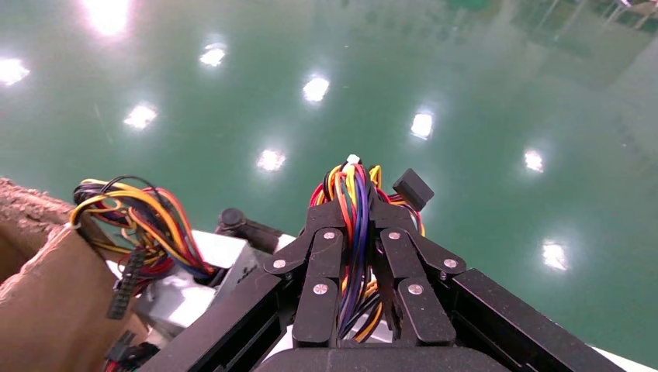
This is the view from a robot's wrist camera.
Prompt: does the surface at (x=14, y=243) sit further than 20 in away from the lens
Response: no

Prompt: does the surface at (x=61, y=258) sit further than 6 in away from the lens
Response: yes

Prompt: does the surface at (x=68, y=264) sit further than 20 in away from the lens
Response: no

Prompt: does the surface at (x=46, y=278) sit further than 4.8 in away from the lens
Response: yes

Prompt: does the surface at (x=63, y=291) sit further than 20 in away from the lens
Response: no

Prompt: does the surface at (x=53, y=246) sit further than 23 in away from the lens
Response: no

